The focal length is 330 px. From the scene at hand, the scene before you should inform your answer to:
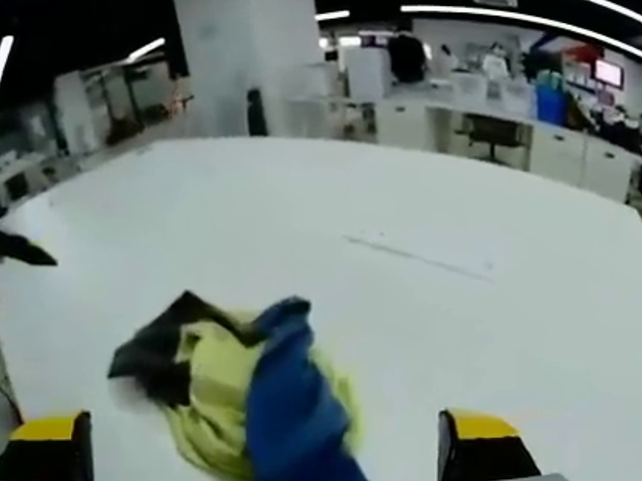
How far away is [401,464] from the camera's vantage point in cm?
23.7

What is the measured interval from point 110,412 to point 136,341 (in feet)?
0.311

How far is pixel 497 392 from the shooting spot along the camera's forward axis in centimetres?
29.1

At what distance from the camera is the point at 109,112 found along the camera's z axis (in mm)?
4881

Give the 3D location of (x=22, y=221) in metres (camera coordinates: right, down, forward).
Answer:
(-1.219, -0.115, 0.945)

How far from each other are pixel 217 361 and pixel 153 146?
178.9 centimetres

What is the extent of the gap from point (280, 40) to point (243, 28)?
1.223 feet

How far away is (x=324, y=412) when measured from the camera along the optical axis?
241mm

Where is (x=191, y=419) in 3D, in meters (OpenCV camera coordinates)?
(-0.118, 0.169, 0.258)

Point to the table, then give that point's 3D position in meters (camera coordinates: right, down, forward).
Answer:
[517, 364], at (0.238, 0.134, 0.316)

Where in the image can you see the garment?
(246, 402)

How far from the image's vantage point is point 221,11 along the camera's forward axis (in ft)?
8.128

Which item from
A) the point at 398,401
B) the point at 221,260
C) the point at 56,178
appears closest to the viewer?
the point at 398,401

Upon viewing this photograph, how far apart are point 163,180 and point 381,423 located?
102.7 cm

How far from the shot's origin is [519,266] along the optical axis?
474mm

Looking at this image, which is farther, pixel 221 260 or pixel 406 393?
pixel 221 260

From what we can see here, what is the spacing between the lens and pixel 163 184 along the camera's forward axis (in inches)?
38.51

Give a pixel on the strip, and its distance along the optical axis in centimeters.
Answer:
(432, 255), 51.5 centimeters

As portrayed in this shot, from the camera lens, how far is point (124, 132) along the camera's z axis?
5238 mm
